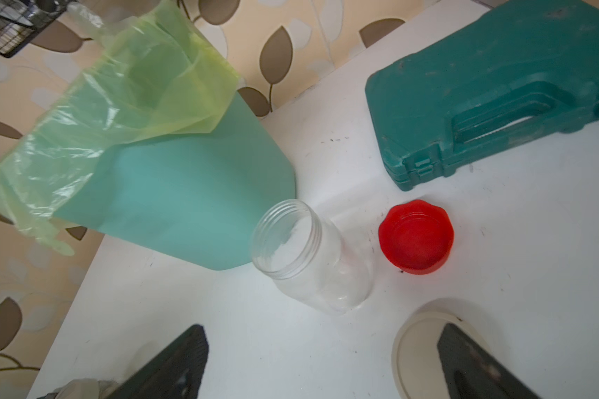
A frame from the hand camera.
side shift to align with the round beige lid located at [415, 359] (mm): right by 81
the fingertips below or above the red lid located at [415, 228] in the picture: below
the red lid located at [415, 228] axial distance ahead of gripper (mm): 165
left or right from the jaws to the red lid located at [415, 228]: right
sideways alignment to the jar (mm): left by 16
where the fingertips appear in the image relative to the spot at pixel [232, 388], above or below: above
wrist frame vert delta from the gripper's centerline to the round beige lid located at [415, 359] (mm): down by 114
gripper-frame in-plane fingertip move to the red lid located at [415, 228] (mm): right by 107, down by 54
